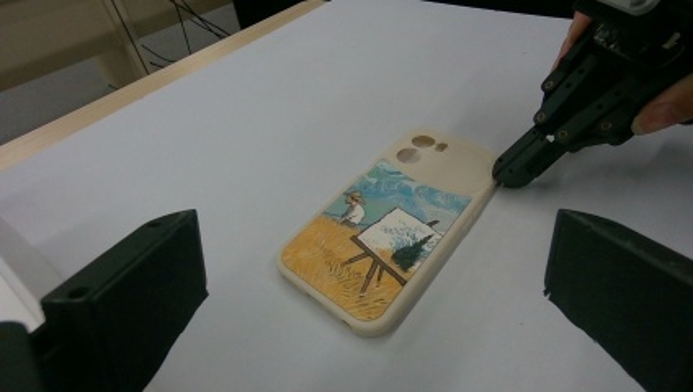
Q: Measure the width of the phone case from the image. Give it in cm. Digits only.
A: 8.2
